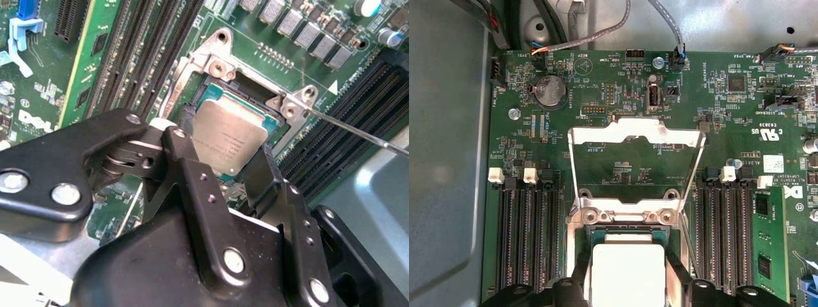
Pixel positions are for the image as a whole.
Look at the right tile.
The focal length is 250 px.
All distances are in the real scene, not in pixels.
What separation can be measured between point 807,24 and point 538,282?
259 mm

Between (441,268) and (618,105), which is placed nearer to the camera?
(441,268)

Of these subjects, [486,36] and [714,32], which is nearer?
[486,36]

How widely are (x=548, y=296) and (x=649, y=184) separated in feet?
0.294

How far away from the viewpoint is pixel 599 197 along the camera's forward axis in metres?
0.161

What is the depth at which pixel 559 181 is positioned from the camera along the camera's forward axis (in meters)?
0.161

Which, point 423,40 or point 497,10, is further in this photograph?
point 497,10

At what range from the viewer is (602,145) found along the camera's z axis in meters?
0.163

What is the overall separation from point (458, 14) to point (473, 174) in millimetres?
89

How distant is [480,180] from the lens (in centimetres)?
15.6

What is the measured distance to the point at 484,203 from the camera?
0.159m

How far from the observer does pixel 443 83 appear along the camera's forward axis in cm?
12.5

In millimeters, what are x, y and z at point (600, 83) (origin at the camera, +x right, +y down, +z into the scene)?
(-8, -48, 167)

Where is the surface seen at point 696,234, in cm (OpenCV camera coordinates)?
(5.1, 4.9, 15.7)

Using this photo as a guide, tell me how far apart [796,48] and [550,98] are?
0.567ft

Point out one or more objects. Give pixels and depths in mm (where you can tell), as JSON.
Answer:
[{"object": "motherboard", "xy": [600, 83], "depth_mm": 167}, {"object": "cpu cover", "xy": [600, 133]}]

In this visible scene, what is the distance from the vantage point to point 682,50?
0.142m

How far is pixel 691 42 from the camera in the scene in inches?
7.28
